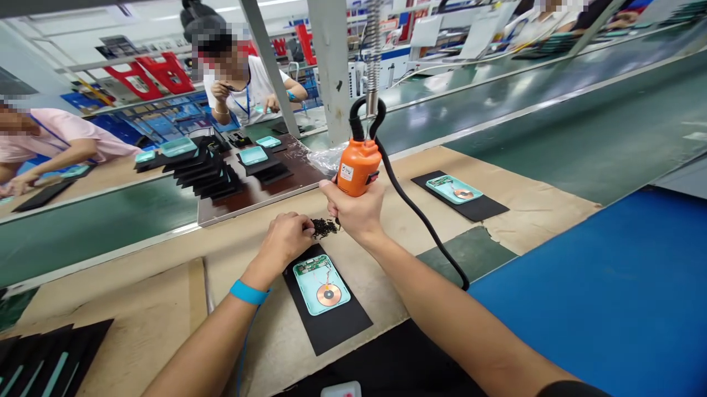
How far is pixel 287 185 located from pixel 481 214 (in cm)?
49.4

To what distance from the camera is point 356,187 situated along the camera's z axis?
0.213 m

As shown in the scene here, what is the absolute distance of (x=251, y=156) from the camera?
0.499 meters

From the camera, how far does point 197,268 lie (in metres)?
0.321

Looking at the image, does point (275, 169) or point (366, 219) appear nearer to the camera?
point (366, 219)

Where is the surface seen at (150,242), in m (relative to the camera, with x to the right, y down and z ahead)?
(-0.531, 0.152, 0.381)

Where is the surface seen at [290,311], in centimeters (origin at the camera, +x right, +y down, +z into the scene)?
(-10.4, 24.6, 27.0)

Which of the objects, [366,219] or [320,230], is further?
[320,230]

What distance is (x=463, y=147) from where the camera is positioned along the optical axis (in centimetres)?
63.9

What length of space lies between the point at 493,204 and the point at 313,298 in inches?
17.92

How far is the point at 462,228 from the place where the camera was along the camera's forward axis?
398 millimetres

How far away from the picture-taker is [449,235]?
38.5 centimetres

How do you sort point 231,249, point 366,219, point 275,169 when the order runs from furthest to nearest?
point 275,169, point 231,249, point 366,219

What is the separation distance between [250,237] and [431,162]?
0.581 metres

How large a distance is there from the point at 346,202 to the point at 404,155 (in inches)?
18.81

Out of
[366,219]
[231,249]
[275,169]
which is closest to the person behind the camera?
[366,219]

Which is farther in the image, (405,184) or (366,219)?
(405,184)

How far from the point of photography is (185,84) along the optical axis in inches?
91.76

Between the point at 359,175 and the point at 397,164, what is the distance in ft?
1.368

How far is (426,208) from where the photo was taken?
429 mm

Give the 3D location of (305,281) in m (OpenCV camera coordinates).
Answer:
(-0.087, 0.198, 0.301)

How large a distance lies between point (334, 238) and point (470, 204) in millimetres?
325

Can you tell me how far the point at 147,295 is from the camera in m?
0.283
